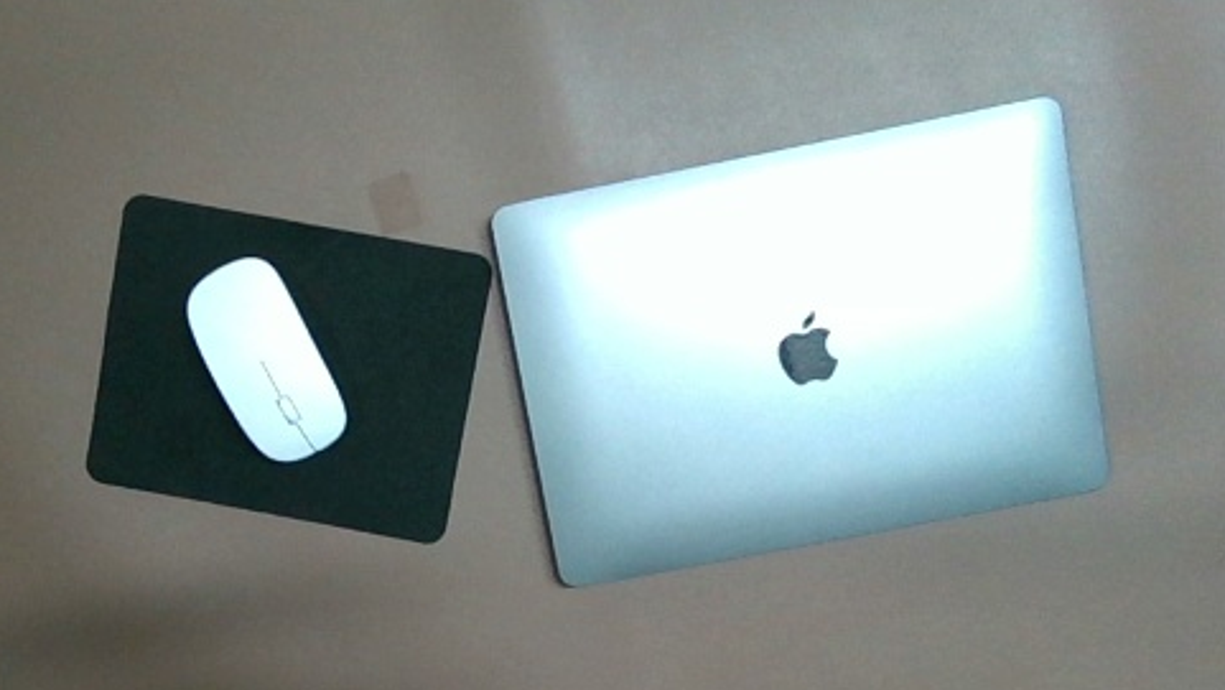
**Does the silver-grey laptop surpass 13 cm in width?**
Yes.

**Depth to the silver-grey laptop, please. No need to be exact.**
Approximately 53 cm.

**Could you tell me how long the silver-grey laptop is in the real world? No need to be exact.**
Approximately 30 cm.

